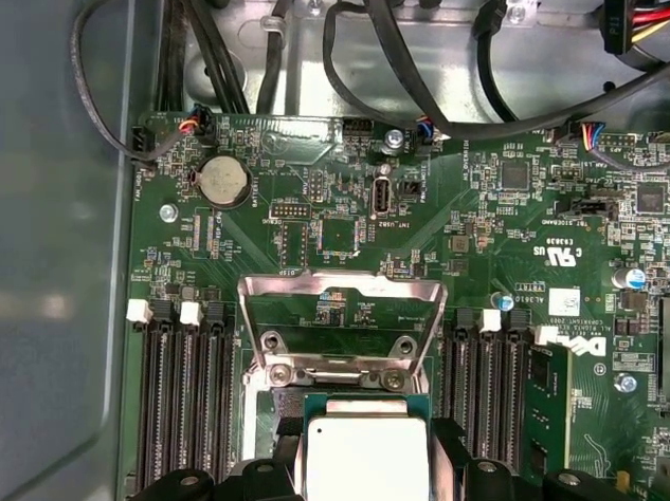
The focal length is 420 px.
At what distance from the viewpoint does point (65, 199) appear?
0.139 meters

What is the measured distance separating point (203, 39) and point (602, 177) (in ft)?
0.611

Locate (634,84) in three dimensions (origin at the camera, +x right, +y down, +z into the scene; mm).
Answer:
(118, -66, 164)

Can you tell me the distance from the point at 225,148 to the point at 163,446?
0.420 feet

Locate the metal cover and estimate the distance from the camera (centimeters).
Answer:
(333, 280), 17.5 centimeters

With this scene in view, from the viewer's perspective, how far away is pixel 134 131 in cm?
17.1

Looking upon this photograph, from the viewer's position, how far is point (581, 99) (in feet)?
0.634

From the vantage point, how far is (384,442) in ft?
0.437

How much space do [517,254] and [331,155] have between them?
0.291 ft

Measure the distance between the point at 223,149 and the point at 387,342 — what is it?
0.354 feet

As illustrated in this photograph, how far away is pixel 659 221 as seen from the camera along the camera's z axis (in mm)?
176

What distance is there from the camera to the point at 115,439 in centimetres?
17.2

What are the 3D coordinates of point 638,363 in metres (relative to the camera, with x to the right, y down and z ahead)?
(0.128, 0.047, 0.173)

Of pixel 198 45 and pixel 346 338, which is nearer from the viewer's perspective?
pixel 346 338

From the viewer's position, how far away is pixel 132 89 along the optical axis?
0.580 feet

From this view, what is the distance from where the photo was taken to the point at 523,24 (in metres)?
0.195

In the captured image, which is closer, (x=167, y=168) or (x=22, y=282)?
(x=22, y=282)

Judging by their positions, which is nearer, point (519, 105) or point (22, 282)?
point (22, 282)
